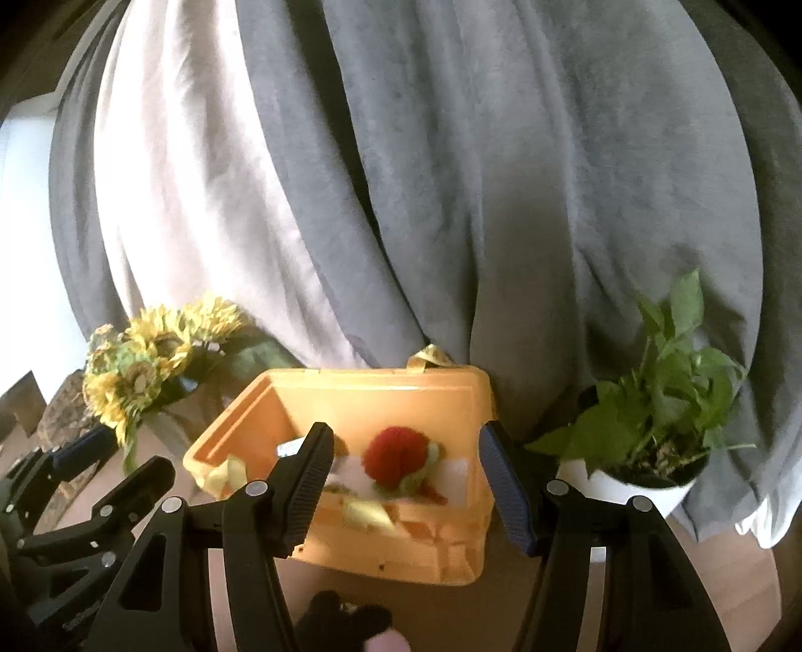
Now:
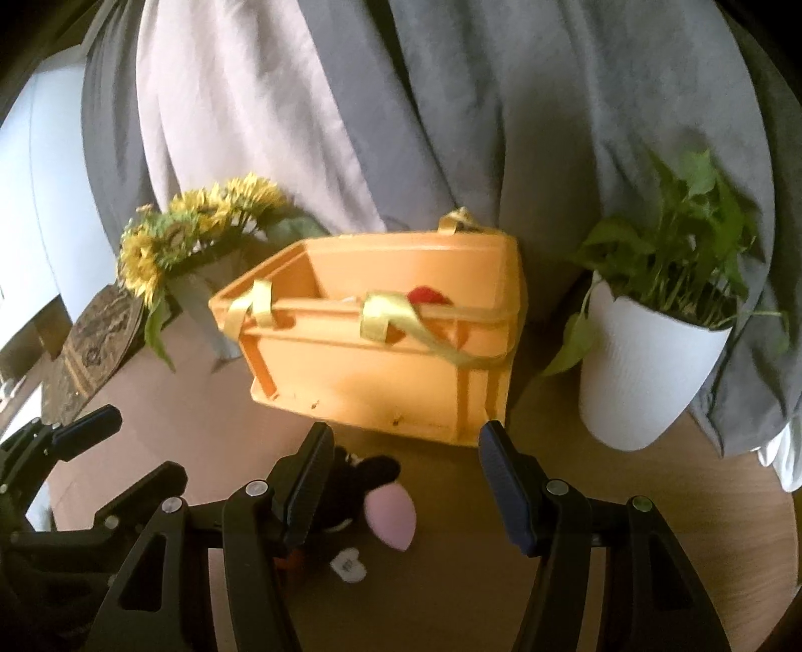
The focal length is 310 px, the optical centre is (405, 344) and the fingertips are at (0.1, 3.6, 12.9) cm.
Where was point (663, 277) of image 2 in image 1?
[642, 437]
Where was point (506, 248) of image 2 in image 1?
[478, 385]
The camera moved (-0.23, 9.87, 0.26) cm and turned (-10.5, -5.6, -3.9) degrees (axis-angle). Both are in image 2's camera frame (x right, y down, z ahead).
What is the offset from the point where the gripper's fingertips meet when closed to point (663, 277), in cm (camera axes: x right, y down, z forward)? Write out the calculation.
In image 1: (642, 437)
Lens distortion: too large to triangulate
Depth ≈ 16.3 cm
Right of the camera ≈ 18.8 cm
Down from the camera ≈ -4.9 cm
Offset = (right, down, depth) - fingertips = (18.8, -4.9, 16.3) - (0.1, 3.6, 12.9) = (18.7, -8.5, 3.4) cm
Between the fingers? no
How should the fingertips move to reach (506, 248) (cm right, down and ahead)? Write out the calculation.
In image 1: (478, 385)
Lens distortion: too large to triangulate
Depth ≈ 28.7 cm
Right of the camera ≈ 10.0 cm
Down from the camera ≈ -9.6 cm
Offset = (right, down, depth) - fingertips = (10.0, -9.6, 28.7) - (0.1, 3.6, 12.9) = (9.9, -13.2, 15.8) cm
Between the fingers? no
